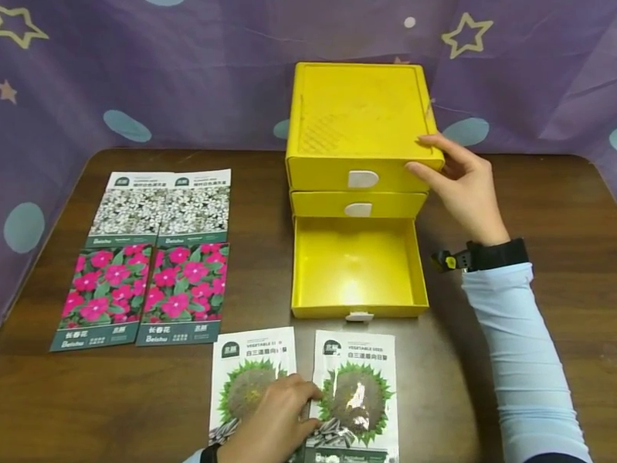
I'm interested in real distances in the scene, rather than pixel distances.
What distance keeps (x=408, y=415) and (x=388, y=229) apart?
0.294 metres

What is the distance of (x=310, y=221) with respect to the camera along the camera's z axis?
61.4cm

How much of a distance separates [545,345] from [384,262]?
0.251 meters

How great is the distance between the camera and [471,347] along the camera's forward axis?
0.514 metres

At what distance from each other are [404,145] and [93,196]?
1.831 ft

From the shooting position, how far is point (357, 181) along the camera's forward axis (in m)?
0.445

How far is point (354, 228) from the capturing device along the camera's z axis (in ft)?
1.987

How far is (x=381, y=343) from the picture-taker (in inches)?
20.12

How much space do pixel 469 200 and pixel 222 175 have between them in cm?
45.8

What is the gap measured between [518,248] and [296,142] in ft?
0.930

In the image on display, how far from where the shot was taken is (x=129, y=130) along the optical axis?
0.681m

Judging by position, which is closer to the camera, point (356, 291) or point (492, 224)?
point (492, 224)

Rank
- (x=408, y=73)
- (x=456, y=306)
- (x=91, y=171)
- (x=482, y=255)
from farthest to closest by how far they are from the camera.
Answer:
(x=91, y=171) > (x=456, y=306) > (x=408, y=73) > (x=482, y=255)

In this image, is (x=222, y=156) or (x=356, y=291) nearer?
(x=356, y=291)

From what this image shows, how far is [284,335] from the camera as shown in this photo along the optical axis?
52.2cm

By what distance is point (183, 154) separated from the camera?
729 mm

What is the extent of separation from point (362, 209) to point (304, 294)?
0.560ft

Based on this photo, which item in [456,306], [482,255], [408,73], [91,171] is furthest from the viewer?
[91,171]

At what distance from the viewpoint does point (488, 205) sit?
391mm

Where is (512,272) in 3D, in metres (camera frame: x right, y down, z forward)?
(0.216, 0.049, 0.374)

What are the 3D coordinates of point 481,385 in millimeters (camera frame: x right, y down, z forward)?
(234, 230, 489)

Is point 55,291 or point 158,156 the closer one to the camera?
point 55,291

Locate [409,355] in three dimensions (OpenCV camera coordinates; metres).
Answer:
(0.140, 0.190, 0.504)
